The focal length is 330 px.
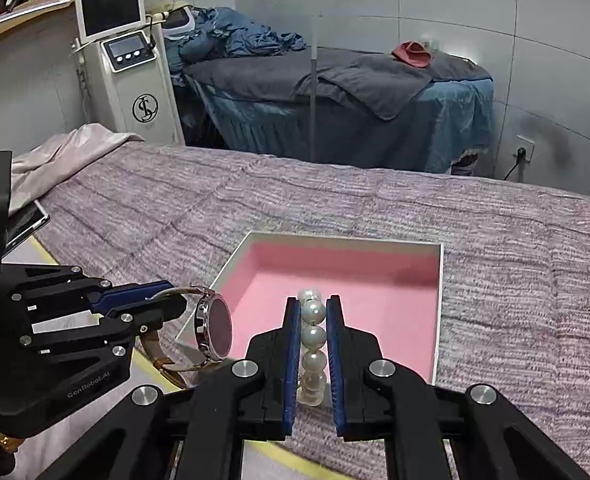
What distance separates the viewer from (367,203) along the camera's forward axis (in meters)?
0.423

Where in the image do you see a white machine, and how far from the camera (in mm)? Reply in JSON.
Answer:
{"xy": [128, 75], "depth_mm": 1176}

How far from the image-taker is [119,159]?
64.4cm

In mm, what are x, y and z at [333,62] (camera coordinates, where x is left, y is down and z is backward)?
(-132, -628, -1038)

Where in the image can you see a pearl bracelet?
[312, 342]

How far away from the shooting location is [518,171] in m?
1.133

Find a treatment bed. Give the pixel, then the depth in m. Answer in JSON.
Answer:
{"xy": [343, 97], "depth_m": 0.825}

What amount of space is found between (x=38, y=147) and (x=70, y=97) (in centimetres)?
88.2

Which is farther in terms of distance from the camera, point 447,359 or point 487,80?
point 487,80

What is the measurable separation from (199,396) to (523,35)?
1393 mm

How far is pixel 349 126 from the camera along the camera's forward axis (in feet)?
2.837

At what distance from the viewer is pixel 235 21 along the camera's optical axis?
1.594 m

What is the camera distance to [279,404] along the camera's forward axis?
7.0cm

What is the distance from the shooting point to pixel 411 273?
0.299 metres

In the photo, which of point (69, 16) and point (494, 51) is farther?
point (69, 16)

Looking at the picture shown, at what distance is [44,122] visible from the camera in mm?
1354

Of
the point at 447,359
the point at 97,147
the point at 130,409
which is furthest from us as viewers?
the point at 97,147

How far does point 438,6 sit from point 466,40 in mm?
204

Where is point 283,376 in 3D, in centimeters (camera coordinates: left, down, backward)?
(0.3, 3.5, -8.0)

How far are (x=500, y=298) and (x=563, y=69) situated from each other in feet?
3.688
